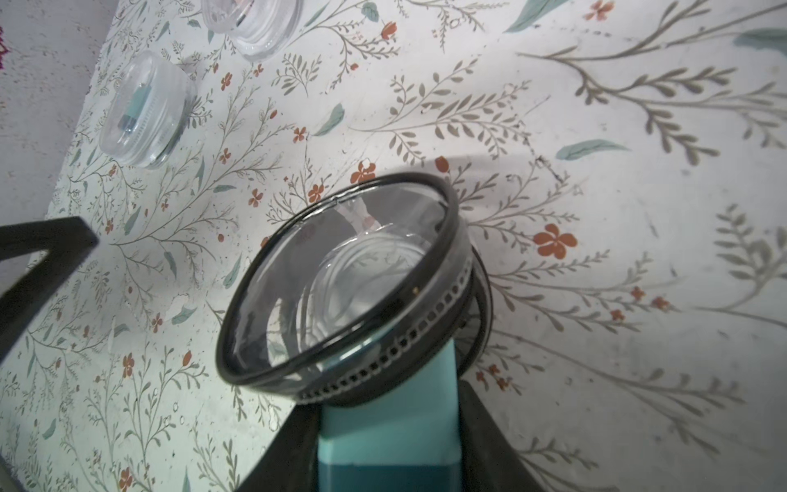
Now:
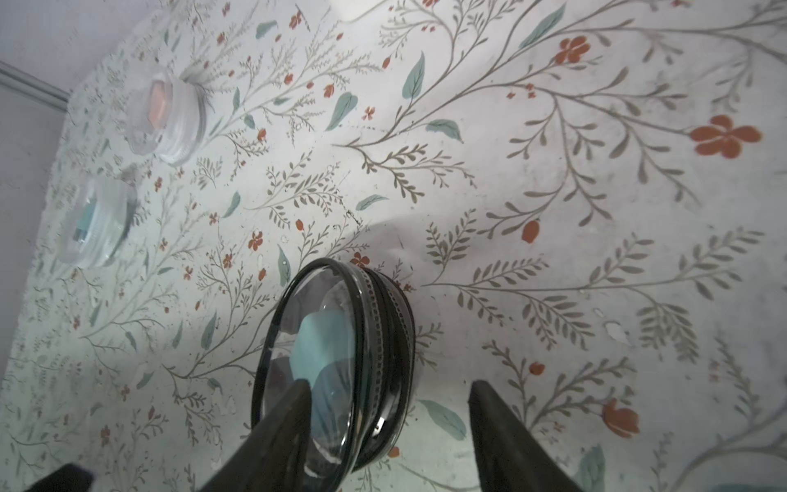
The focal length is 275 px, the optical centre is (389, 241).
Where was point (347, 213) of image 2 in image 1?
[537, 160]
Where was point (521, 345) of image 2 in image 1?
out of view
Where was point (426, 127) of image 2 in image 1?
[734, 40]
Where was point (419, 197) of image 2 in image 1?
[706, 156]
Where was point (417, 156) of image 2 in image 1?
[707, 87]
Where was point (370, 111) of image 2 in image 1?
[603, 7]
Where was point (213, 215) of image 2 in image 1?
[300, 131]
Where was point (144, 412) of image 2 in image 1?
[178, 354]
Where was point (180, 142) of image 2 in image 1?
[269, 26]
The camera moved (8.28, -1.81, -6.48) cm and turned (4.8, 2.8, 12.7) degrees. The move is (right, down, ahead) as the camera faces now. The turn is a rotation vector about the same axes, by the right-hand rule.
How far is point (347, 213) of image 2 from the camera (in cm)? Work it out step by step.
Same point in image 1: (537, 160)
Lens distortion: small
Corrected for the turn = (537, 160) rotated by (-4.8, -2.8, -12.7) degrees = (499, 158)
Shift in x = 499 - 347 = 152 px
Pixels from centre = 499 - 389 = 110 px
Depth = (focal length * move right - pixels from centre * move ahead) / shift = (275 * 8.28 - 110 * (-6.48)) / 152 = (2277 - (-712.8)) / 152 = 2989.8 / 152 = 19.7 cm
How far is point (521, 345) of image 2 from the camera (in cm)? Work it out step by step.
Same point in image 1: out of view, so can't triangulate
Depth by eye ≈ 13.3 cm
